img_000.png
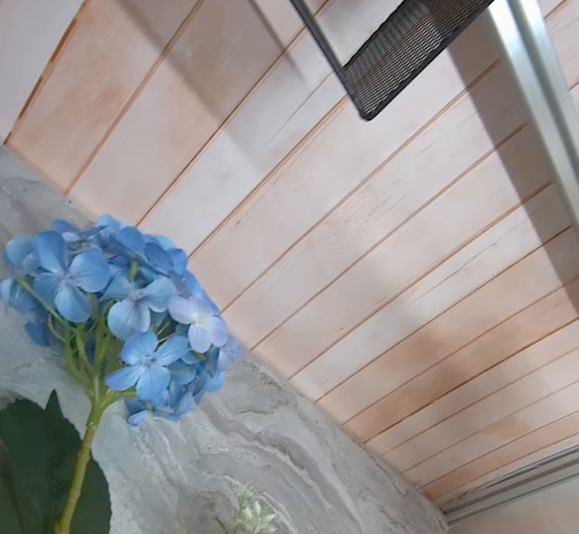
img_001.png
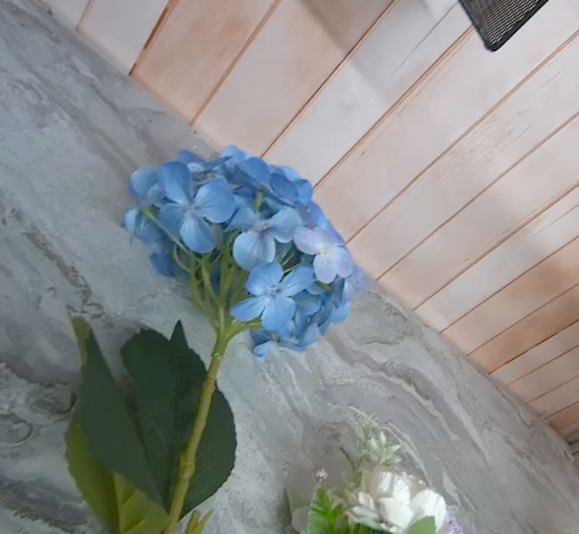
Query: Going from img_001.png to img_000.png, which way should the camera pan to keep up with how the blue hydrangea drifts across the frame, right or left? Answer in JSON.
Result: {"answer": "left"}
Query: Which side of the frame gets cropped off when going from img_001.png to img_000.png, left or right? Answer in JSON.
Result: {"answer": "left"}
